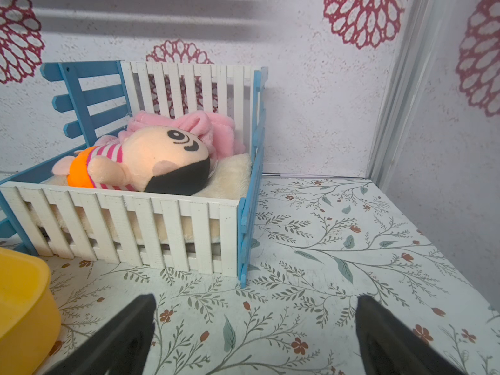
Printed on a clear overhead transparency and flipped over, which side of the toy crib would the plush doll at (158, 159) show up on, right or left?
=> left
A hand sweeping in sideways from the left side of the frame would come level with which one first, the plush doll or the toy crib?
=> the toy crib
